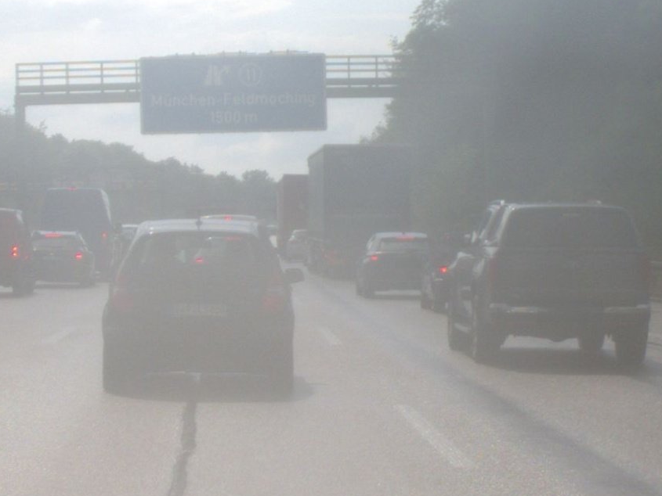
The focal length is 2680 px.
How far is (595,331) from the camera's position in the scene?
28.8 meters

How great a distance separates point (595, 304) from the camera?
28643 mm

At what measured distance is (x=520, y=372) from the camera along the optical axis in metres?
28.7

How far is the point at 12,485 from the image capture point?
15.4 m

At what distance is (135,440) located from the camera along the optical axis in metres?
19.1

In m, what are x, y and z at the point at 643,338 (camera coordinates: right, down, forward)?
(3.32, 0.96, 28.67)

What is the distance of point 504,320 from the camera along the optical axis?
94.2ft

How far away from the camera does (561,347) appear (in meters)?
28.7

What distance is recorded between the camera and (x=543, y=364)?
95.2 feet

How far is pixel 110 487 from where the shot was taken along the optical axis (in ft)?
50.7

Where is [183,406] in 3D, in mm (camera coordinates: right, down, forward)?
(-1223, 1311, 22326)
